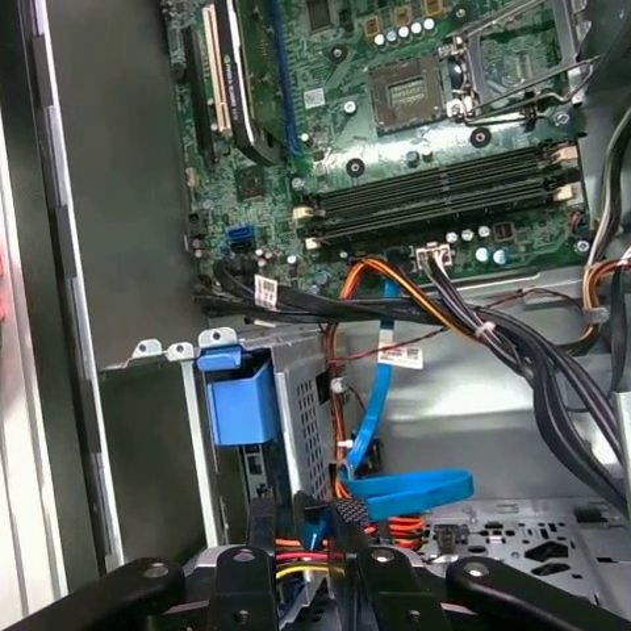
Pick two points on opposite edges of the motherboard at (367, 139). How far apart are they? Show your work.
Real size ~ 25.1 cm
Edge pixels: (184, 153), (579, 123)
Apparent size = sqrt((579 - 184)**2 + (153 - 123)**2) = 396 px
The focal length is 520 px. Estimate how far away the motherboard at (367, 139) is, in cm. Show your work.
Distance = focal length * real size / apparent size = 520 * 25.1 / 396 = 33.0 cm
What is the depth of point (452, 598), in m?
0.109
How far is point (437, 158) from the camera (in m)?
0.317
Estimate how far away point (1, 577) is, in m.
0.483
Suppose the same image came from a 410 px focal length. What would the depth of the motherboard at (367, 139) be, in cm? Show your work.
Distance = focal length * real size / apparent size = 410 * 25.1 / 396 = 26.0 cm
